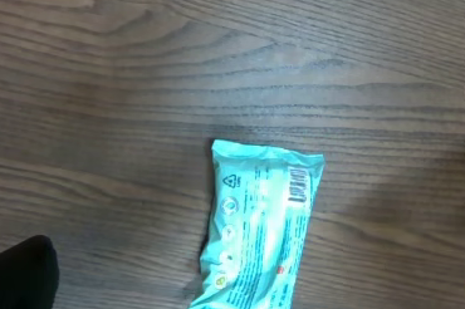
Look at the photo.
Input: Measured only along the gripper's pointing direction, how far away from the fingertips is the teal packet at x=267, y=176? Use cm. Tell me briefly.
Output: Around 16.8 cm forward.
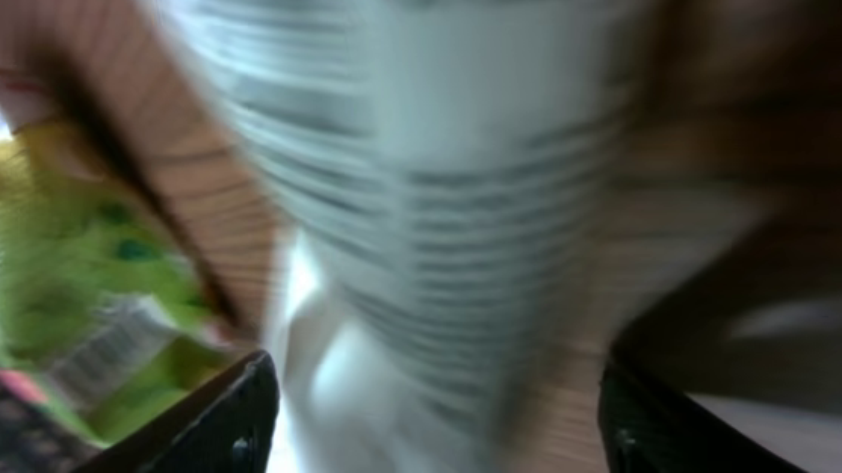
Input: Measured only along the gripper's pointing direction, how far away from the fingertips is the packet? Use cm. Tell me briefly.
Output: Around 5.6 cm forward.
